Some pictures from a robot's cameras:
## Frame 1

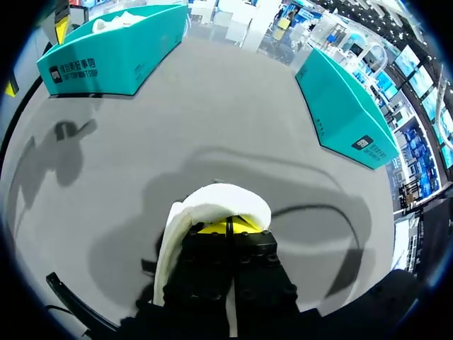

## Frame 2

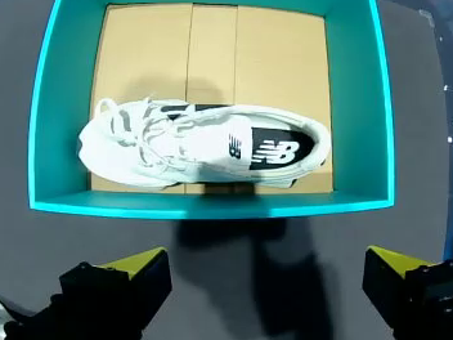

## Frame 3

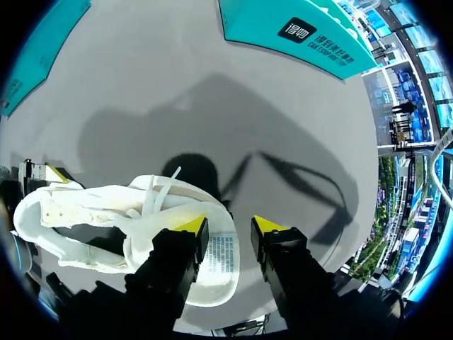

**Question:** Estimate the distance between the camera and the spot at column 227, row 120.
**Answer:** 19.8 centimetres

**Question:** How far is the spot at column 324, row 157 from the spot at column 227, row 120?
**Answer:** 20.6 centimetres

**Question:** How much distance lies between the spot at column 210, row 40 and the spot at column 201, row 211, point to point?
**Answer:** 25.7 centimetres

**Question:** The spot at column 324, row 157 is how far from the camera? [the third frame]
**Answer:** 25.7 centimetres

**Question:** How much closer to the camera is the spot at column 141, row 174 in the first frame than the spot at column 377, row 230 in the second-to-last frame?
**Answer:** 21.2 centimetres

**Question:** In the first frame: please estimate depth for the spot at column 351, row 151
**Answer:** 30.1 centimetres

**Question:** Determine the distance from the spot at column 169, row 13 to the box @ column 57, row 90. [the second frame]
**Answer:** 20.5 centimetres

